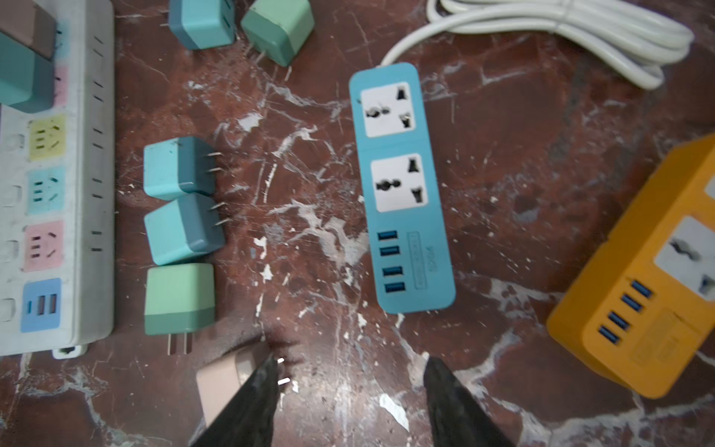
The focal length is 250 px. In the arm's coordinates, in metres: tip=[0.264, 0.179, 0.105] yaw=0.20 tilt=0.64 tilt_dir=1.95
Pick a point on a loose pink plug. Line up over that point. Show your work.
Loose pink plug: pixel (220, 382)
Spot straight below the gripper: (366, 320)
Gap right in the picture: about -0.098 m
Gap up in the picture: about -0.036 m
Picture right, in the arm's axes = (cos(yaw), sin(yaw)) = (cos(0.20), sin(0.20)) = (0.980, 0.199)
Picture up, in the arm's axes = (-sin(yaw), cos(yaw)) = (-0.199, 0.980)
Move = gap right * picture right + gap up * picture up = -0.098 * (0.980, 0.199) + (-0.036) * (-0.199, 0.980) = (-0.089, -0.055) m
New position = tip + move = (0.264, 0.179) + (-0.089, -0.055) = (0.175, 0.124) m
Distance to move = sqrt((-0.089)^2 + (-0.055)^2) = 0.105 m
Lined up before moving (within 0.02 m)? 0.105 >= 0.02, so no
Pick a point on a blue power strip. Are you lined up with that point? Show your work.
Blue power strip: pixel (400, 186)
Spot straight below the gripper: (366, 320)
Gap right in the picture: about 0.025 m
Gap up in the picture: about 0.087 m
Picture right, in the arm's axes = (cos(yaw), sin(yaw)) = (cos(0.20), sin(0.20)) = (0.980, 0.199)
Picture up, in the arm's axes = (-sin(yaw), cos(yaw)) = (-0.199, 0.980)
Move = gap right * picture right + gap up * picture up = 0.025 * (0.980, 0.199) + 0.087 * (-0.199, 0.980) = (0.007, 0.090) m
New position = tip + move = (0.264, 0.179) + (0.007, 0.090) = (0.271, 0.269) m
Distance to move = sqrt(0.007^2 + 0.090^2) = 0.090 m
Lined up (within 0.02 m)? 0.090 >= 0.02, so no
